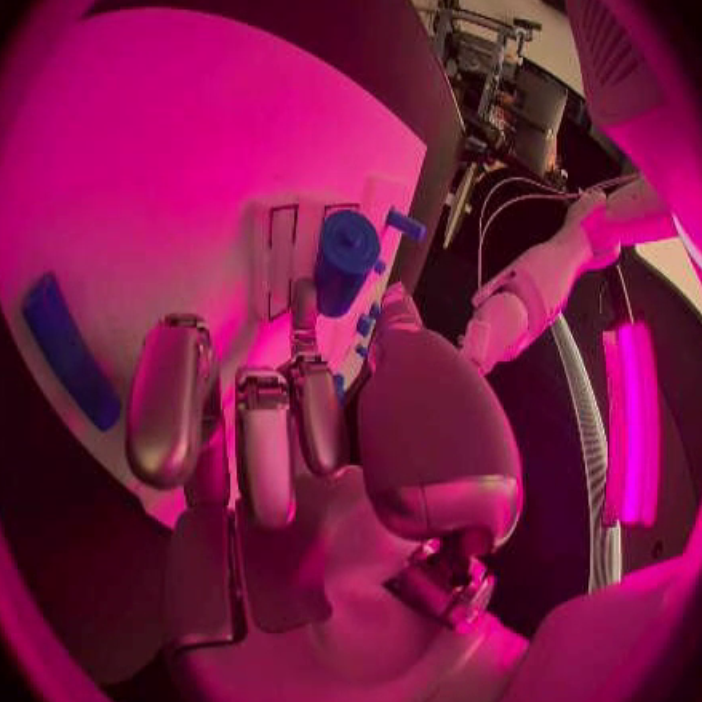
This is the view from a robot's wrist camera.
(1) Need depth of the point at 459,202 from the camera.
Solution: 50.6 inches
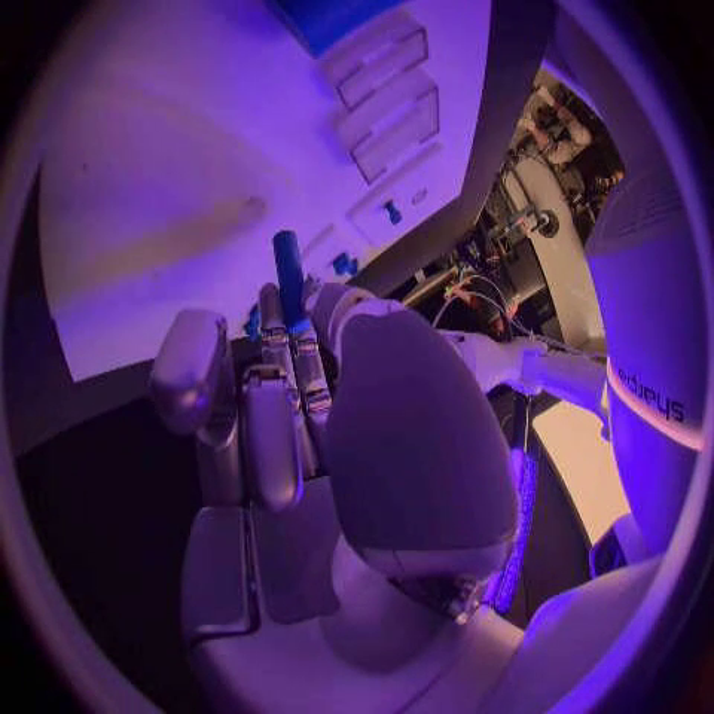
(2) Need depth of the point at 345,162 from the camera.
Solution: 5.0 inches
